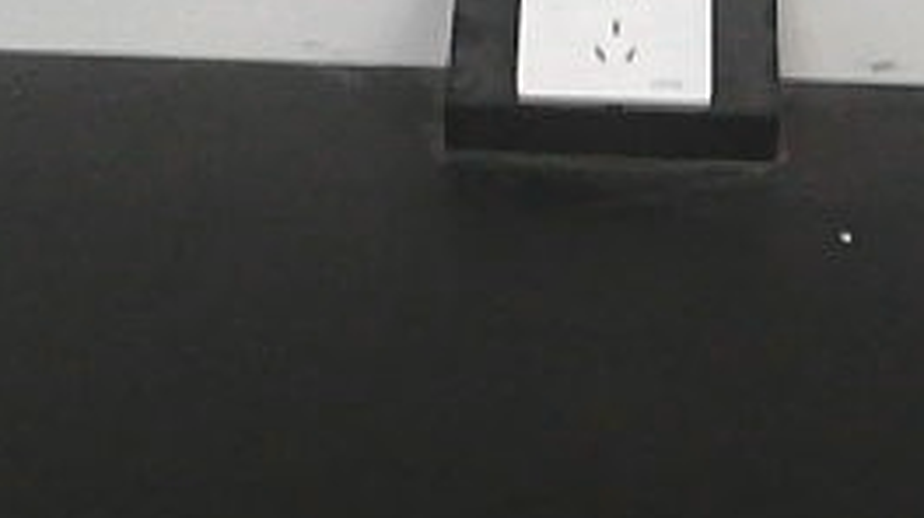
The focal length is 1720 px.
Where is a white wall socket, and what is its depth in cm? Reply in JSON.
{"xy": [614, 15], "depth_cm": 77.6}
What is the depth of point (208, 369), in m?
0.61
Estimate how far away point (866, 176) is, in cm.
76.1
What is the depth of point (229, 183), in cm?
72.4
